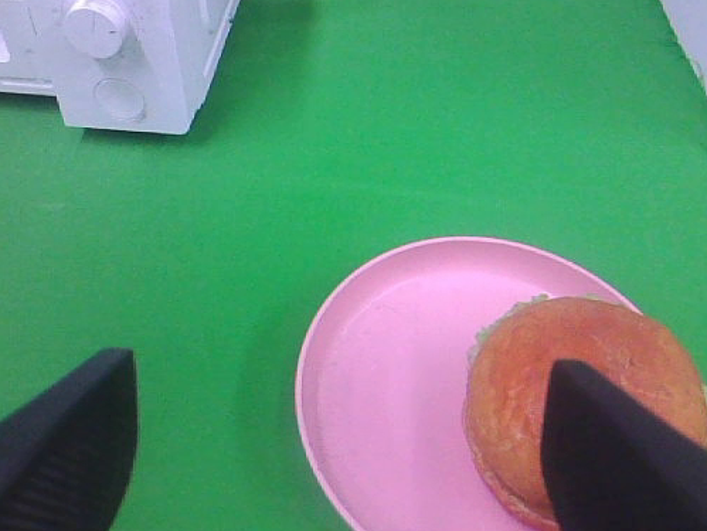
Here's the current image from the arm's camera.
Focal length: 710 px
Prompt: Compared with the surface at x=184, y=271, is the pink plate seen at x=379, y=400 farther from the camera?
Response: No.

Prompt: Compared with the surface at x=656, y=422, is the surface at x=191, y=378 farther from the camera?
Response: Yes.

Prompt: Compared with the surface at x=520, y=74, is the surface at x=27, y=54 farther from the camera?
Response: No.

